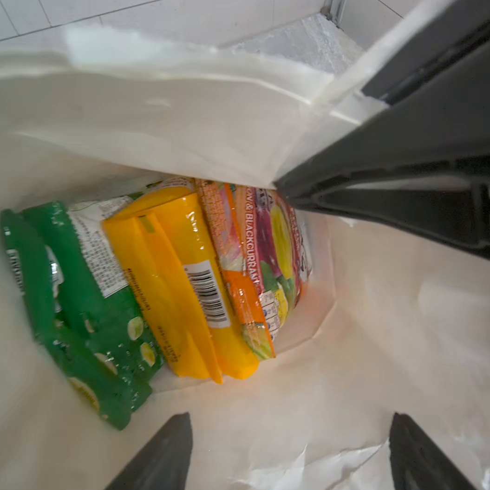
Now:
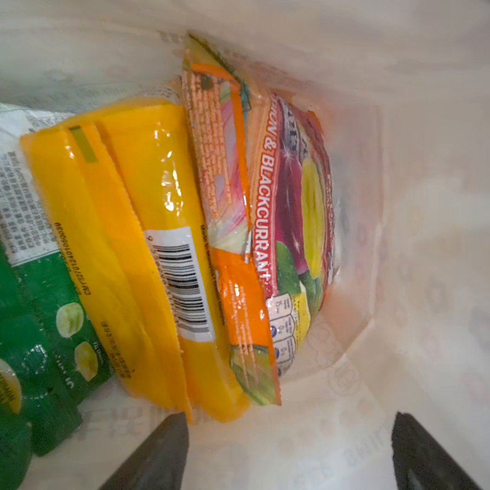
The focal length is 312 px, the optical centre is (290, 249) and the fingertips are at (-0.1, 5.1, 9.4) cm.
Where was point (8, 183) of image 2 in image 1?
[97, 249]
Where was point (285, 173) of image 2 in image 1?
[260, 220]
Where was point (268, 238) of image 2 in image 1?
[255, 260]
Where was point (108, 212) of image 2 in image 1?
[160, 258]
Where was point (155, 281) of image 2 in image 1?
[191, 294]
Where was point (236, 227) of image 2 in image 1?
[236, 257]
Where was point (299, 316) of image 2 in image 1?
[280, 302]
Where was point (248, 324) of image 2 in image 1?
[250, 310]
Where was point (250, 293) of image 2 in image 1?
[249, 292]
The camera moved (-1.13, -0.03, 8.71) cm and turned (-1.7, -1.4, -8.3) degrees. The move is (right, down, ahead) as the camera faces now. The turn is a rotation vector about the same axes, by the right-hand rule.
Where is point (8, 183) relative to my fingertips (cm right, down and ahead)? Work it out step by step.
In image 1: (97, 249)
Lens distortion: small
Corrected for the turn = (97, 249) rotated by (1.7, 1.4, 8.3) degrees = (110, 213)
Shift in x = 110 - 8 = 102 px
Pixels from centre = 110 - 290 = -180 px
Depth = (focal length × move right - pixels from centre × move ahead) / shift = (312 × (-1.13) - (-180) × 8.71) / 102 = (-352.56 - (-1567.8)) / 102 = 1215.24 / 102 = 11.9 cm
Right of the camera = (x - centre x) × depth / focal length = (8 - 290) × 11.9 / 312 = -10.8 cm
Down from the camera = (y - centre y) × depth / focal length = (183 - 249) × 11.9 / 312 = -2.5 cm
From the fingertips = (right, down, depth) - fingertips = (-10.8, -2.5, 11.9) - (-0.1, 5.1, 9.4) = (-10.7, -7.6, 2.5) cm
If I closed now, would that point be between the fingertips? no
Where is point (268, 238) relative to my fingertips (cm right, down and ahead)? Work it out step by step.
In image 1: (255, 260)
Lens distortion: small
Corrected for the turn = (255, 260) rotated by (1.7, 1.4, 8.3) degrees = (262, 246)
Shift in y = 246 - 238 = 8 px, too small to triangulate
Depth by eye ≈ 14.3 cm
Right of the camera = (x - centre x) × depth / focal length = (268 - 290) × 14.3 / 312 = -1.0 cm
Down from the camera = (y - centre y) × depth / focal length = (238 - 249) × 14.3 / 312 = -0.5 cm
From the fingertips = (right, down, depth) - fingertips = (-1.0, -0.5, 14.3) - (-0.1, 5.1, 9.4) = (-0.9, -5.6, 4.9) cm
If I closed now, would that point be between the fingertips? no
